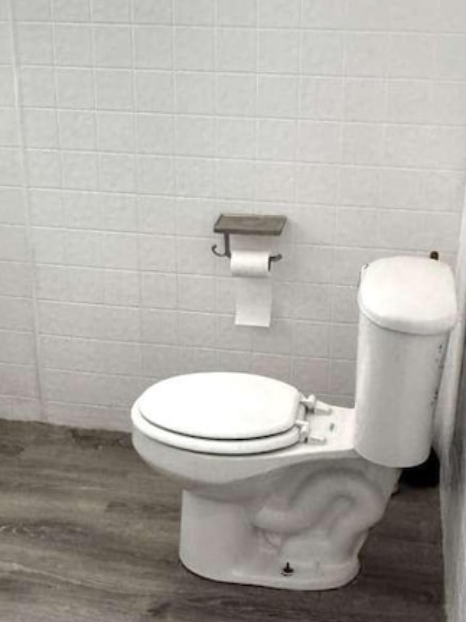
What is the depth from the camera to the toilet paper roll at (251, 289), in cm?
249.0
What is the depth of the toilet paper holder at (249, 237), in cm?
239.6
